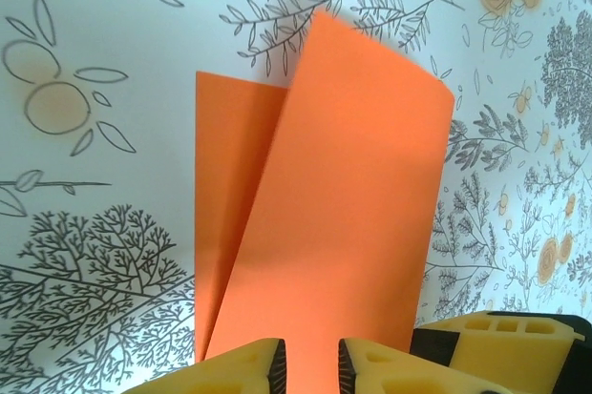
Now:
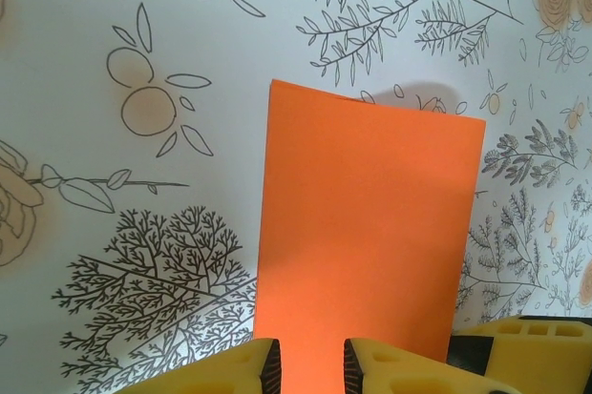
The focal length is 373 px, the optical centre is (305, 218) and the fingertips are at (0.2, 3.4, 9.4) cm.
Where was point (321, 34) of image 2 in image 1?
[247, 23]
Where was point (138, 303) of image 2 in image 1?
[63, 309]
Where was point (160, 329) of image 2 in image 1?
[90, 334]
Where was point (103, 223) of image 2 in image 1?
[14, 228]
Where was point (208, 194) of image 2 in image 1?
[133, 192]
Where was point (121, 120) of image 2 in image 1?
[26, 118]
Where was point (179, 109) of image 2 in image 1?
[92, 105]
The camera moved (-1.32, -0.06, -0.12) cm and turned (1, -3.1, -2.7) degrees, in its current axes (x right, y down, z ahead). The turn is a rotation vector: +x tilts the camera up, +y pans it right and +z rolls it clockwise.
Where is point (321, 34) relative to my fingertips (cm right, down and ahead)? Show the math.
Match in image 1: (247, 23)
Lens distortion: small
With the camera's turn undone = (247, 23) rotated by (-1, 3.1, 2.7) degrees = (277, 30)
Parallax in x = 277 - 321 = -44 px
Pixels from centre = 277 - 305 = -28 px
Depth = (focal length × move right - pixels from centre × move ahead) / parallax = (373 × (-1.32) - (-28) × (-0.12)) / (-44) = (-492.36 - 3.36) / (-44) = -495.72 / (-44) = 11.3 cm
Right of the camera = (x - centre x) × depth / focal length = (321 - 305) × 11.3 / 373 = 0.5 cm
Down from the camera = (y - centre y) × depth / focal length = (34 - 218) × 11.3 / 373 = -5.6 cm
Offset = (right, down, depth) - fingertips = (0.5, -5.6, 11.3) - (0.2, 3.4, 9.4) = (0.3, -9.0, 1.9) cm
Between the fingers? no
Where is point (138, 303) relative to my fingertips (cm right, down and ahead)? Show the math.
Match in image 1: (63, 309)
Lens distortion: small
With the camera's turn undone = (63, 309) rotated by (-1, 3.1, 2.7) degrees = (86, 302)
Parallax in x = 86 - 138 = -52 px
Pixels from centre = 86 - 305 = -219 px
Depth = (focal length × move right - pixels from centre × move ahead) / parallax = (373 × (-1.32) - (-219) × (-0.12)) / (-52) = (-492.36 - 26.28) / (-52) = -518.64 / (-52) = 10.0 cm
Right of the camera = (x - centre x) × depth / focal length = (138 - 305) × 10.0 / 373 = -4.5 cm
Down from the camera = (y - centre y) × depth / focal length = (303 - 218) × 10.0 / 373 = 2.3 cm
Offset = (right, down, depth) - fingertips = (-4.5, 2.3, 10.0) - (0.2, 3.4, 9.4) = (-4.7, -1.1, 0.6) cm
Between the fingers? maybe
